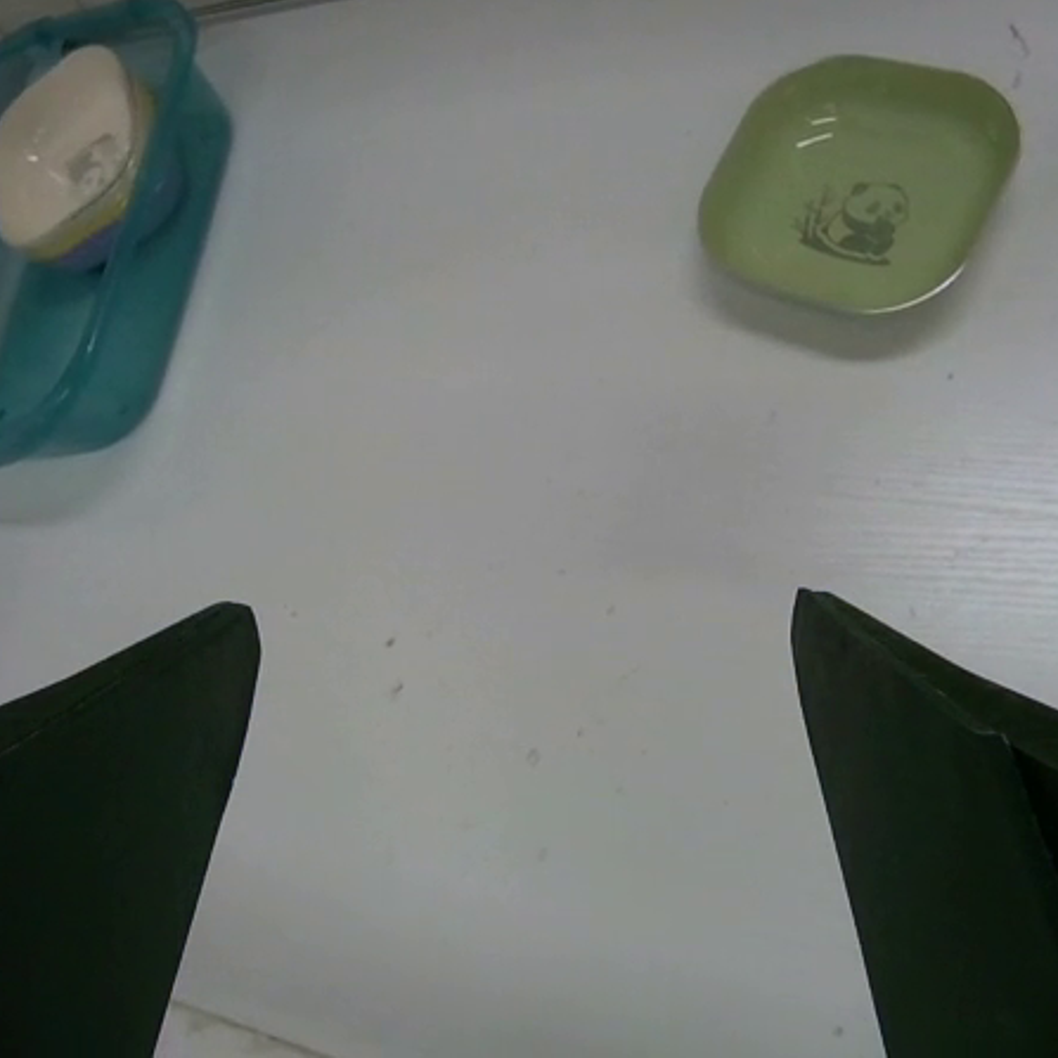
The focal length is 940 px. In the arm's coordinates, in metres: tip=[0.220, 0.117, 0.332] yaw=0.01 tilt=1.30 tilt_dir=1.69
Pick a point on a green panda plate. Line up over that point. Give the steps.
Green panda plate: pixel (853, 188)
Where the gripper would land: (804, 795)
Offset right in the image ≈ 0.063 m
Offset up in the image ≈ 0.307 m
Image right, in the arm's axes = (cos(yaw), sin(yaw)) = (cos(0.01), sin(0.01)) = (1.000, 0.010)
Image up, in the arm's axes = (-sin(yaw), cos(yaw)) = (-0.010, 1.000)
Move = offset right × image right + offset up × image up = 0.063 × (1.000, 0.010) + 0.307 × (-0.010, 1.000) = (0.060, 0.308) m
New position = tip + move = (0.220, 0.117) + (0.060, 0.308) = (0.280, 0.425) m
Distance to move = √(0.060² + 0.308²) = 0.314 m
Lined up before moving (within 0.02 m)? 0.314 ≥ 0.02, so no
